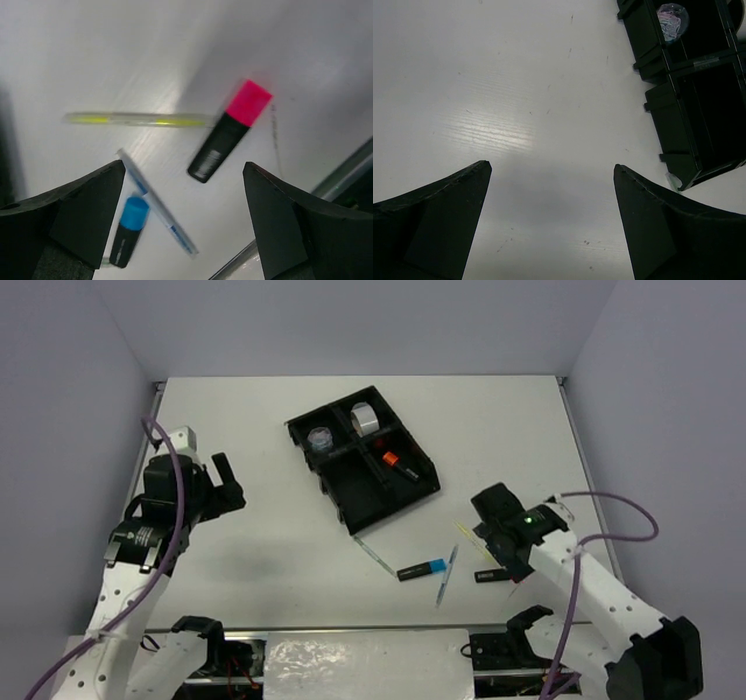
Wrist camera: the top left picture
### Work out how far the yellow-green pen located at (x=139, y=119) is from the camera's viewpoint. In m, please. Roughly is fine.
0.22

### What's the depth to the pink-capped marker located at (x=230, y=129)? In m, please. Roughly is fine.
0.20

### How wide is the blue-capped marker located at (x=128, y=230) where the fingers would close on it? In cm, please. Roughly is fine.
3

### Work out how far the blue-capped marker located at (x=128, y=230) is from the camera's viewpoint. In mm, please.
252

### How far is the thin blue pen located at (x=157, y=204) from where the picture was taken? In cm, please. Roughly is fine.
25

